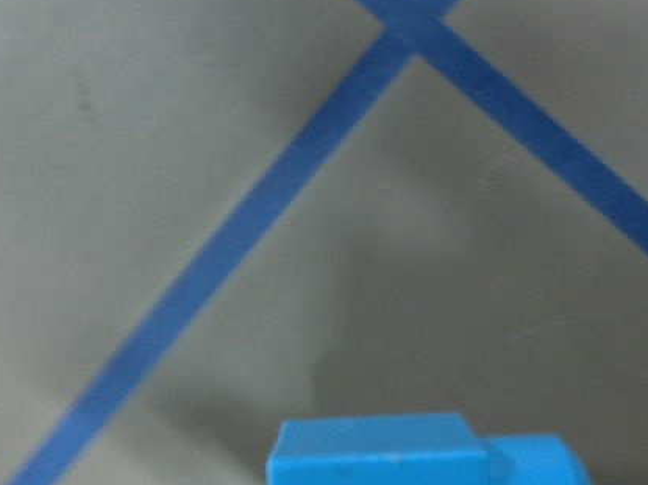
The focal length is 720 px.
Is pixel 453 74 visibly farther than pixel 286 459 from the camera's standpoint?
Yes

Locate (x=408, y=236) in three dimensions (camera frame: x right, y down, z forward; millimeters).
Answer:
(22, -2, 185)

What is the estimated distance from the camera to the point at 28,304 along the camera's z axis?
197mm

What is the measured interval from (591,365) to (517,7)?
9.2 centimetres

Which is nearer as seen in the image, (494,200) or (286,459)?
(286,459)

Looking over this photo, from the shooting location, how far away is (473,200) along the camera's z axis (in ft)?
0.599

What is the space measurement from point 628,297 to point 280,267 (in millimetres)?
89

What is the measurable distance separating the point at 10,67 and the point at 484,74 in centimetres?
12.2

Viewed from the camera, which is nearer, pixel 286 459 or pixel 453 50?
pixel 286 459

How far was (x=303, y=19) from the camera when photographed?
0.188 metres

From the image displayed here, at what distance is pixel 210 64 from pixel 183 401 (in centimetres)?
8.8

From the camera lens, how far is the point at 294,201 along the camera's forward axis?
18.8 centimetres

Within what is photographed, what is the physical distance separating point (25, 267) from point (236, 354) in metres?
0.060

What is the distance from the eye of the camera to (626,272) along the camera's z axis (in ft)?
0.583

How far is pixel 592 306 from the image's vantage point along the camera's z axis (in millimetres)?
179

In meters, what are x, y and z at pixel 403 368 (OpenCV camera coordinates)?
(0.021, 0.033, 0.185)

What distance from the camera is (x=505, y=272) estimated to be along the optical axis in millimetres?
182

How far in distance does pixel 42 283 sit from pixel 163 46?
0.069 m

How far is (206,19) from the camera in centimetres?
19.1

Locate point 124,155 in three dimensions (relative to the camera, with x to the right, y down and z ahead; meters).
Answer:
(-0.051, -0.022, 0.194)

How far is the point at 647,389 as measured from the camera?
0.177 metres
